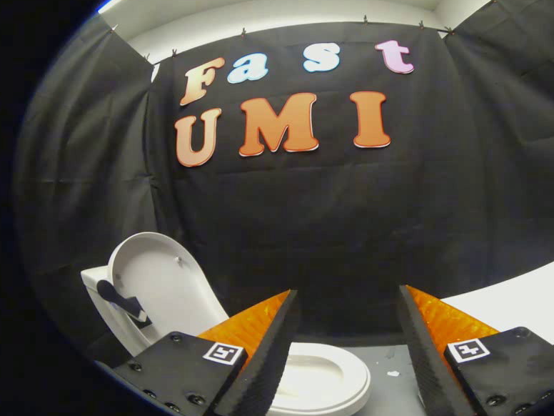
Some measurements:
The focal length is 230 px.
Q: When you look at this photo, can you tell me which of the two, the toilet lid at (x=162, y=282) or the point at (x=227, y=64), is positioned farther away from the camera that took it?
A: point at (x=227, y=64)
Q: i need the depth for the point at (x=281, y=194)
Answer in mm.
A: 1144
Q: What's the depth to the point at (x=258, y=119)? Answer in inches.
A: 46.2
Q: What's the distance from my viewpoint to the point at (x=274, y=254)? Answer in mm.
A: 1167
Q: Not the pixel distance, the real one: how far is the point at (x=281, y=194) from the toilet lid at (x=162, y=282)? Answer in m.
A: 0.745
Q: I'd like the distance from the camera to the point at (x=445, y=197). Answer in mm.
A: 900
